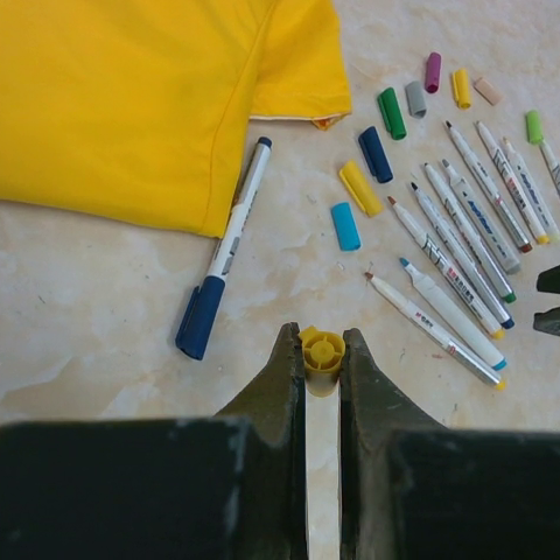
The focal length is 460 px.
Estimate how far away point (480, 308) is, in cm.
33.5
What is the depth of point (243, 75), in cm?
25.8
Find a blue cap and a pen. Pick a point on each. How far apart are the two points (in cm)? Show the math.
Blue cap: at (348, 236), depth ≈ 29.0 cm
Pen: at (467, 358), depth ≈ 31.2 cm
Offset across the image ≈ 11.6 cm
Depth offset = 31.2 - 29.0 = 2.2 cm
Straight-line distance = √(offset across the image² + depth offset²) = √(11.6² + 2.2²) = 11.8 cm
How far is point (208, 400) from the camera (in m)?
0.22
